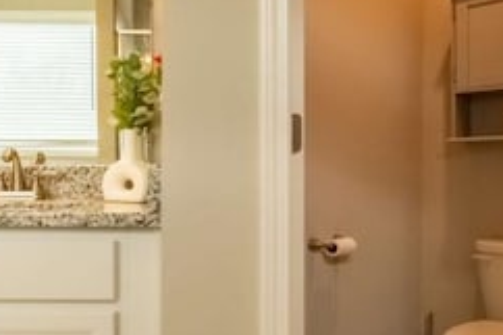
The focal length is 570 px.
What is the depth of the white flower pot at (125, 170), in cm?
154.0
